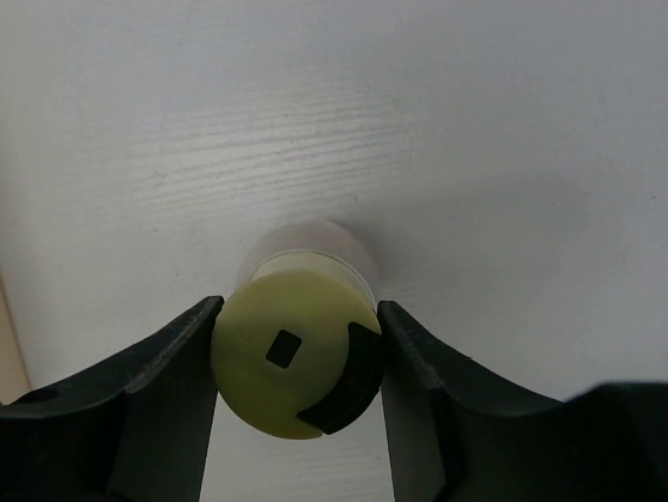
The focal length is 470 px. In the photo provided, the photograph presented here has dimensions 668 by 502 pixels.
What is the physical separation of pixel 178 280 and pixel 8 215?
101 mm

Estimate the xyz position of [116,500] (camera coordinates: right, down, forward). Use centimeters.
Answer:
(-3.5, 4.0, 7.3)

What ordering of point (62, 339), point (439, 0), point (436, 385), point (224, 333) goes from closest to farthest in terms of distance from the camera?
point (436, 385)
point (224, 333)
point (439, 0)
point (62, 339)

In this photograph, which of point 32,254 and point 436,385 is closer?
point 436,385

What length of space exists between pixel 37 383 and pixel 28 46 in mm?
186

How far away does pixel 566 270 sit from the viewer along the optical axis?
0.252m

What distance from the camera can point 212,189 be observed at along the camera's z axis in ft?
0.814

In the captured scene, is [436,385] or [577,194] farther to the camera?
[577,194]

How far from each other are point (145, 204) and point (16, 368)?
0.117m

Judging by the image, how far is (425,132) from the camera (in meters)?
0.244

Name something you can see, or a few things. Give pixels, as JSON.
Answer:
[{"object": "small clear bottle", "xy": [290, 349]}]

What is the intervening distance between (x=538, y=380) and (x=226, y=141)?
21.3 cm

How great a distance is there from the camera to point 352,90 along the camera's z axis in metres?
0.242

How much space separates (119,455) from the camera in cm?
7.3

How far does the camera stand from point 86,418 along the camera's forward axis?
0.064 metres

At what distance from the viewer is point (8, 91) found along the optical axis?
0.798 feet

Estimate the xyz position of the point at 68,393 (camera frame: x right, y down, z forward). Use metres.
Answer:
(-0.043, 0.023, 0.074)

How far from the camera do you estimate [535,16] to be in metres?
0.238
